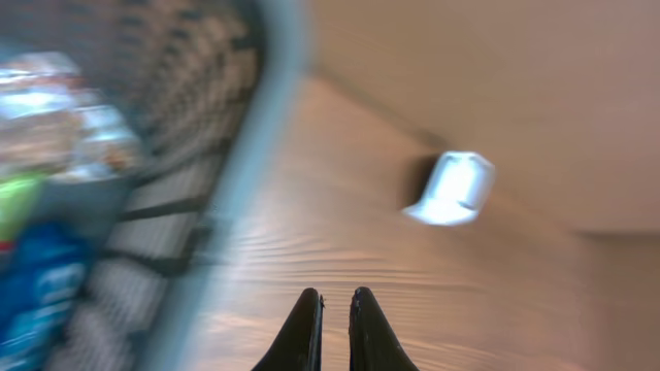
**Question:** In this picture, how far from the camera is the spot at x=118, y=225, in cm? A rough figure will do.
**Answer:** 32 centimeters

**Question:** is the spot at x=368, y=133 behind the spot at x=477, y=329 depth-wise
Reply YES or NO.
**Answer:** NO

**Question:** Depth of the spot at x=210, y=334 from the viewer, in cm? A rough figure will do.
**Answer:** 40 centimeters

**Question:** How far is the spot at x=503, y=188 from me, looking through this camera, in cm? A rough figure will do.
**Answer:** 82 centimeters

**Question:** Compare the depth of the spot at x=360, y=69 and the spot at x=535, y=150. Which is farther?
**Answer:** the spot at x=535, y=150

